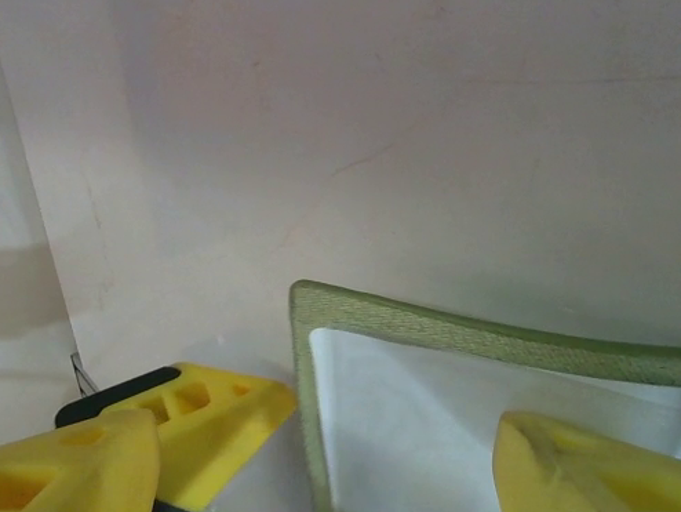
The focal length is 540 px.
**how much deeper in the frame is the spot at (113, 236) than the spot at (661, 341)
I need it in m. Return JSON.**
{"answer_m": 0.244}

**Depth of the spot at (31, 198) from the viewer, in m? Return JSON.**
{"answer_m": 0.545}

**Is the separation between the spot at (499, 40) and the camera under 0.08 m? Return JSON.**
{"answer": false}

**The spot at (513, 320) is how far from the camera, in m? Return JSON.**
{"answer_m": 0.116}

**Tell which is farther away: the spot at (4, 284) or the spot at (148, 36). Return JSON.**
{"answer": "spot at (4, 284)"}

